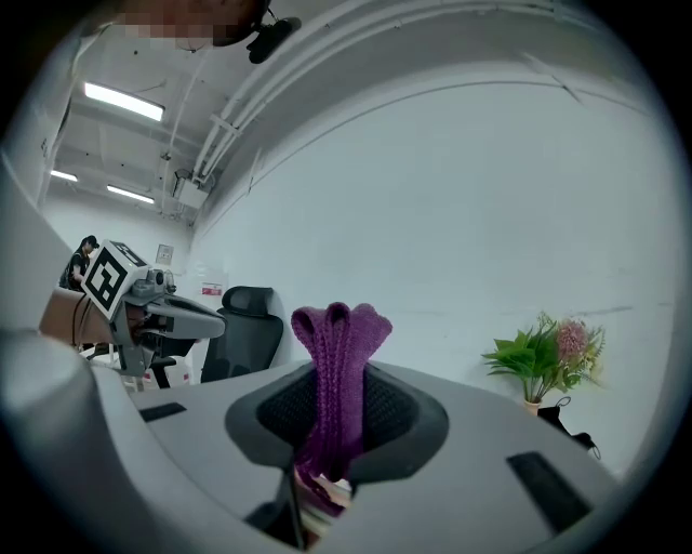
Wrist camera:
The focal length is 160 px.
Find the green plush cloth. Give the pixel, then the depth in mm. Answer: I can't tell, because I don't see any green plush cloth.
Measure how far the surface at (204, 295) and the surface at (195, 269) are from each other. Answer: 256 mm
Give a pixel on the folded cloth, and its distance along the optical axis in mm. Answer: (333, 372), 85 mm
